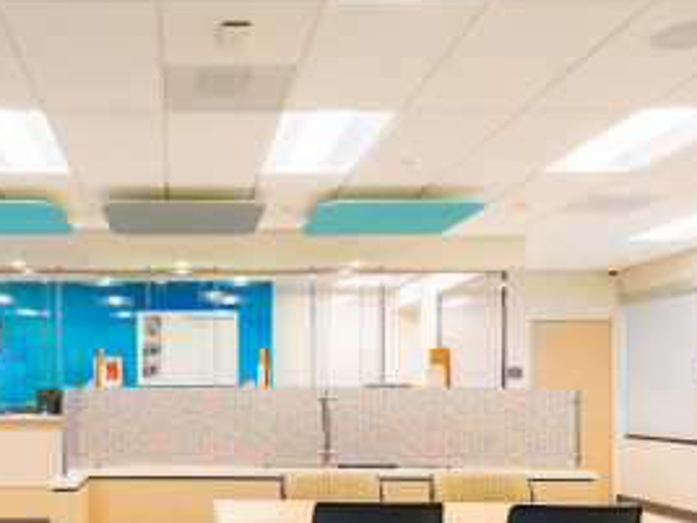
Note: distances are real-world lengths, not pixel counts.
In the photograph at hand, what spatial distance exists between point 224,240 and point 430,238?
197cm

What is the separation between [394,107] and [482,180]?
1.92 meters

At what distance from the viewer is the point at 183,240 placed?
7.91 metres

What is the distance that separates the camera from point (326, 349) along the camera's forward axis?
28.9ft

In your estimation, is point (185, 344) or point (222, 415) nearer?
point (222, 415)

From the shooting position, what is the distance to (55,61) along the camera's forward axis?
3943 millimetres

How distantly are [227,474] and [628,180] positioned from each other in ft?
12.2

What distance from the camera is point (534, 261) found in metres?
10.4

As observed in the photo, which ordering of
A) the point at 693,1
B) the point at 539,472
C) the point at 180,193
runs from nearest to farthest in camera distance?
1. the point at 693,1
2. the point at 539,472
3. the point at 180,193

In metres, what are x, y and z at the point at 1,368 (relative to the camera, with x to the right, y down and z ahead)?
(-3.60, 1.08, 8.11)

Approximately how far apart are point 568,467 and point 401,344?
3.41m

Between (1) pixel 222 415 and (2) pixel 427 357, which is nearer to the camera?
(1) pixel 222 415

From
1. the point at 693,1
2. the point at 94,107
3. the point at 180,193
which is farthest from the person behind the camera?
the point at 180,193

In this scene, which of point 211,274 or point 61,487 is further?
point 211,274

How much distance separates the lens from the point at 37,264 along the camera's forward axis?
7.80 metres

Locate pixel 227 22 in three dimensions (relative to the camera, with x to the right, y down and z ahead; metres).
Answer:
(-0.54, -1.00, 3.68)

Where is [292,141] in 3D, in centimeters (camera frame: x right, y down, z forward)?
(-42, -79, 588)

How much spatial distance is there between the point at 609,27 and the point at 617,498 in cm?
827

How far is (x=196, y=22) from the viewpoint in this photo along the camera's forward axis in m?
3.67

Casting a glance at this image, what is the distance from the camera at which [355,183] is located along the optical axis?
6599 millimetres

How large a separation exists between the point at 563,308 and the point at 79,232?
6.33 meters

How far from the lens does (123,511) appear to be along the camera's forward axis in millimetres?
4809

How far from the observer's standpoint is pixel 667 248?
10.0 m
